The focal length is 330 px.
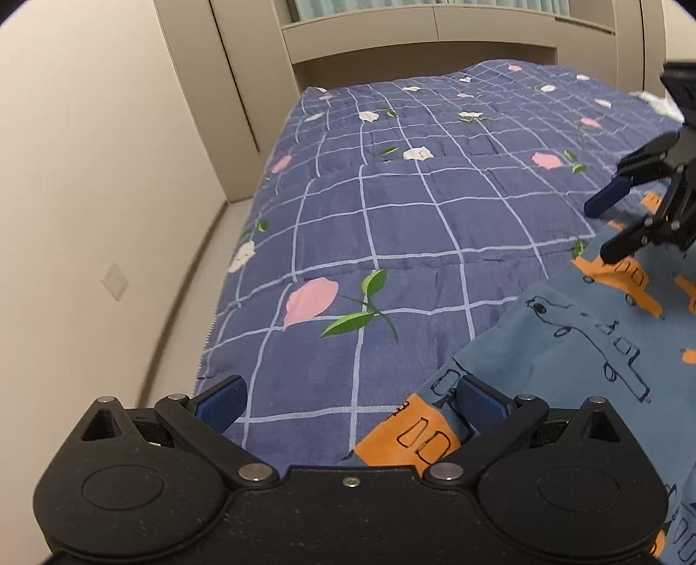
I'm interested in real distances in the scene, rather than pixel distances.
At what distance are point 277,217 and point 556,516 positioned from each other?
371 millimetres

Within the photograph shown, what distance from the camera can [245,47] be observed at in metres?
1.106

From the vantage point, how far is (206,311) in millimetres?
1139

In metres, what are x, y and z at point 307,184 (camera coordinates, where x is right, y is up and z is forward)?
(-0.060, 0.152, 0.402)

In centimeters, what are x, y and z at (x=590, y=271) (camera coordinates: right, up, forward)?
(18.8, 2.4, 20.9)

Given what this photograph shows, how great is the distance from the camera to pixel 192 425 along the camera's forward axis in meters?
0.077

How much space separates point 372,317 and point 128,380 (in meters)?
0.959

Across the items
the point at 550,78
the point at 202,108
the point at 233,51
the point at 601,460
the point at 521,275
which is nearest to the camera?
the point at 601,460

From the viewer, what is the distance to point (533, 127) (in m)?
0.437

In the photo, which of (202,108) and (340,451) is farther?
(202,108)

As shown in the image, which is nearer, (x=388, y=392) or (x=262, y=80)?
(x=388, y=392)

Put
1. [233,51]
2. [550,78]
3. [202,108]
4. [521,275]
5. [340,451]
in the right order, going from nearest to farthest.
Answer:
[340,451], [521,275], [550,78], [233,51], [202,108]

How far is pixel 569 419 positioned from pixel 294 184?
424 mm

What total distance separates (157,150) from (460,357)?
1.389 m

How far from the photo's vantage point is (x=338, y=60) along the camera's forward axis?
1.318m

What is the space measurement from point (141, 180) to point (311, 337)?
1.171 meters

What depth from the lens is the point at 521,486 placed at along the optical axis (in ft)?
0.168

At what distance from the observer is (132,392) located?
81.8 cm

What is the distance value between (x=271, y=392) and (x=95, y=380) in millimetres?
848

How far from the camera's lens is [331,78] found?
1399mm

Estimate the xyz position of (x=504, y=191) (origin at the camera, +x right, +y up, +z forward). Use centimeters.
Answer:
(15.8, 11.4, 30.2)

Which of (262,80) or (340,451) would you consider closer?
(340,451)

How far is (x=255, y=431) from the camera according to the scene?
0.584 feet
